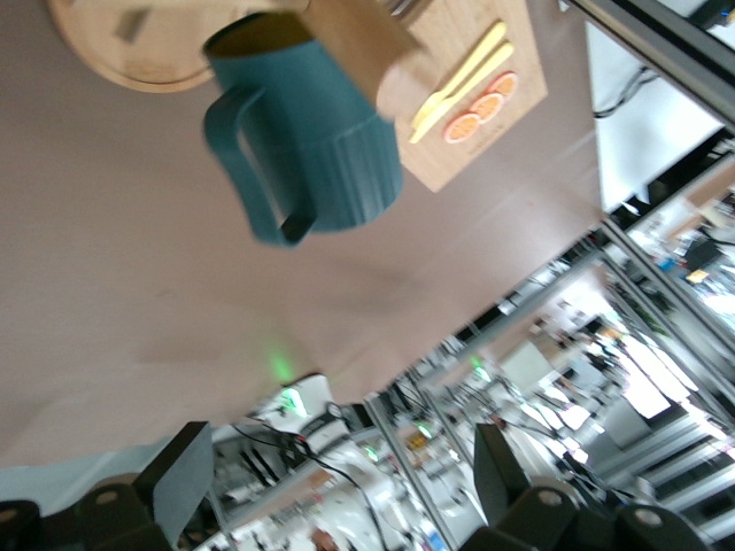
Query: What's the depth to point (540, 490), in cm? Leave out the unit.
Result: 10.9
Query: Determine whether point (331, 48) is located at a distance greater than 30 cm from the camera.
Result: no
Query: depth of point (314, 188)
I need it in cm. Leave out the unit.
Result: 21.4
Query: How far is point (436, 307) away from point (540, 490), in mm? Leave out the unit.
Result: 1274
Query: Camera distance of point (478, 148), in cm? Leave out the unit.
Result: 73.8
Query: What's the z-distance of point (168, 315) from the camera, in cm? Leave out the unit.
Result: 67.6
